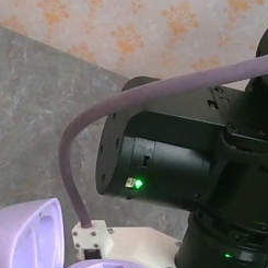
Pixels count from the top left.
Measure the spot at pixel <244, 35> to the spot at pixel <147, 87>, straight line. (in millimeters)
roughly 497 millimeters

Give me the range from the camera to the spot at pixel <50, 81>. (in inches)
roughly 24.7 inches

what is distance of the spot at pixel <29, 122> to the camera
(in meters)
roughly 0.538 meters

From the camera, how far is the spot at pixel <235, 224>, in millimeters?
roughly 258 millimeters

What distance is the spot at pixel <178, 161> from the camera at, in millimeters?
roughly 235 millimeters

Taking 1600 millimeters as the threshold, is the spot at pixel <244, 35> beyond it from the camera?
nope

